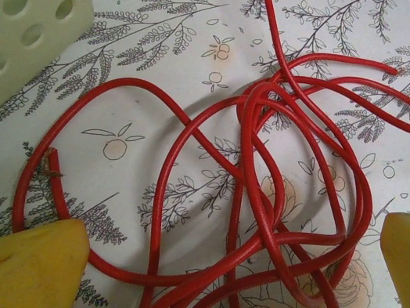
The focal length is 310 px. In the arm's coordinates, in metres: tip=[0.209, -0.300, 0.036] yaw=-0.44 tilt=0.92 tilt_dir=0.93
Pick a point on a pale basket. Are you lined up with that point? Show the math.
Pale basket: at (22, 10)
Going straight down, the gripper lands at: (234, 232)
Gap right in the image ≈ -0.067 m
Gap up in the image ≈ 0.059 m
Image right, in the arm's axes = (cos(yaw), sin(yaw)) = (cos(-0.44), sin(-0.44)) = (0.905, -0.426)
Image up, in the arm's axes = (-sin(yaw), cos(yaw)) = (0.426, 0.905)
Move = gap right * image right + gap up * image up = -0.067 * (0.905, -0.426) + 0.059 * (0.426, 0.905) = (-0.036, 0.082) m
New position = tip + move = (0.209, -0.300) + (-0.036, 0.082) = (0.173, -0.218) m
Distance to move = sqrt((-0.036)^2 + 0.082^2) = 0.090 m
Lined up (within 0.02 m)? 0.090 >= 0.02, so no
